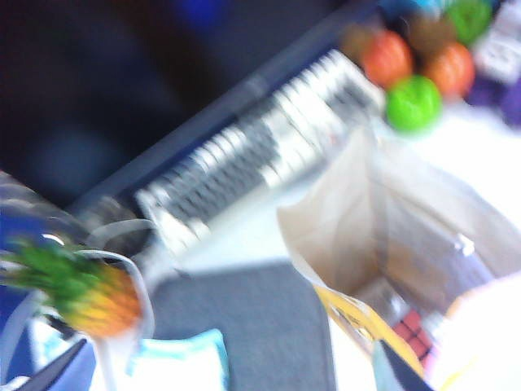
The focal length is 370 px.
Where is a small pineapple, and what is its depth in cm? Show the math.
Position in the image: (93, 293)
Edge pixels: (8, 259), (139, 317)
Size in pixels = sqrt((139 - 8)^2 + (317 - 259)^2) = 143 px
True size ≈ 19.9 cm
Depth = focal length * true size / size in pixels = 370 * 19.9 / 143 = 51.5 cm
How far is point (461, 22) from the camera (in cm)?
55.3
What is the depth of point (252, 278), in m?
0.547
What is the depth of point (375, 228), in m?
0.378
